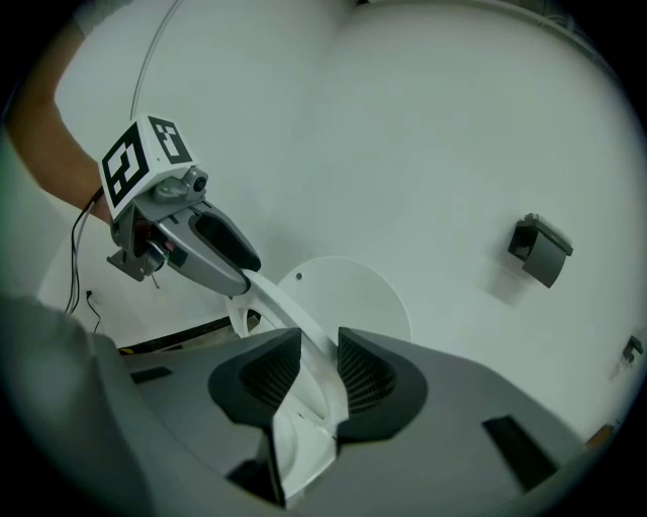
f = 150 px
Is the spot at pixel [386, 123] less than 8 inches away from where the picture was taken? no
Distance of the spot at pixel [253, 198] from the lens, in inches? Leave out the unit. 28.6
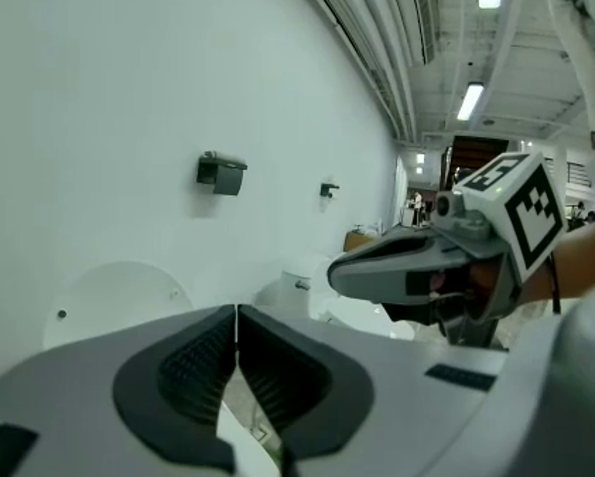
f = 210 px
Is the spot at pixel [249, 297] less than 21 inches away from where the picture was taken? no
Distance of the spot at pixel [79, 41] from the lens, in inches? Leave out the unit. 8.7
